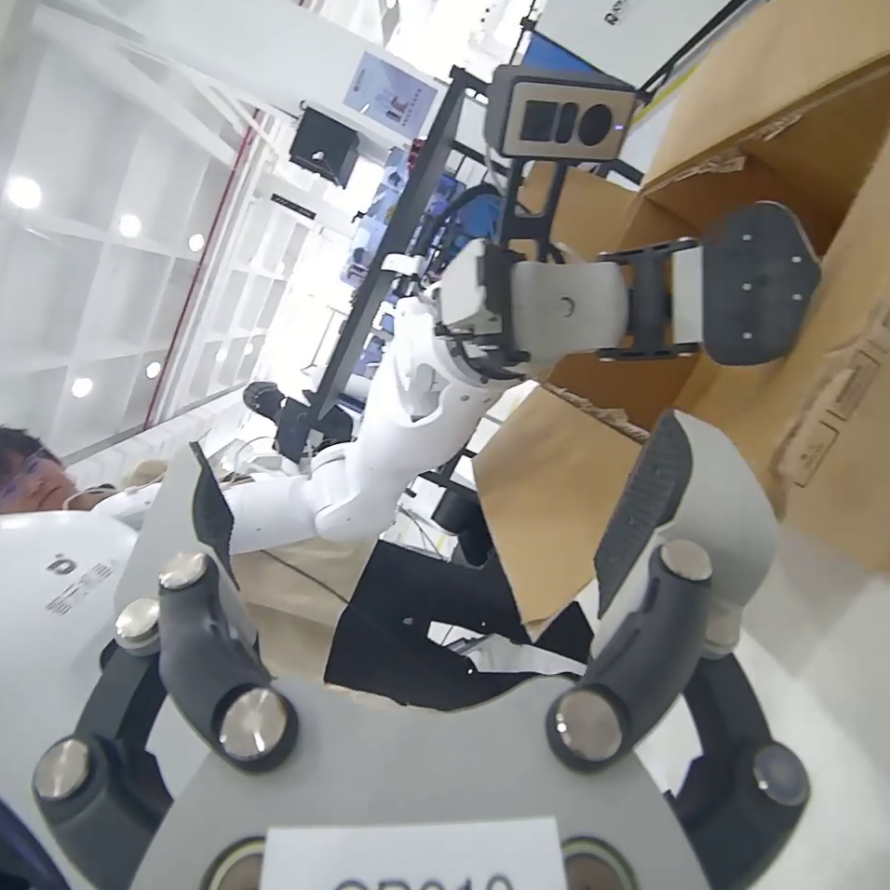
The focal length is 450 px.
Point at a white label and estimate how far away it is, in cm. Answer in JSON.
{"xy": [517, 854], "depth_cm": 4.8}
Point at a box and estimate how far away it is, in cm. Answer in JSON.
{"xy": [843, 102], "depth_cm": 23.2}
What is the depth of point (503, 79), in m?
0.20
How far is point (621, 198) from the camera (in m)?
0.48
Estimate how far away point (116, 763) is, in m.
0.06
